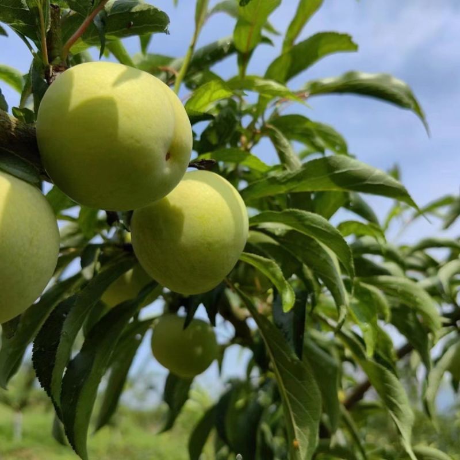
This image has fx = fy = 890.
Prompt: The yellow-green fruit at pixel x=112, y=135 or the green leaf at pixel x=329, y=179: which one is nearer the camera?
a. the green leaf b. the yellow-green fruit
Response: b.

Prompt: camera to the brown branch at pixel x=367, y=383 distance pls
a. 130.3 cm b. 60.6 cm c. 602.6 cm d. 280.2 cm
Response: b.

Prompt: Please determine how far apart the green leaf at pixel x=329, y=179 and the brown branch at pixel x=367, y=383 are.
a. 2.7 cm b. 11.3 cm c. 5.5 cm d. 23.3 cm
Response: d.

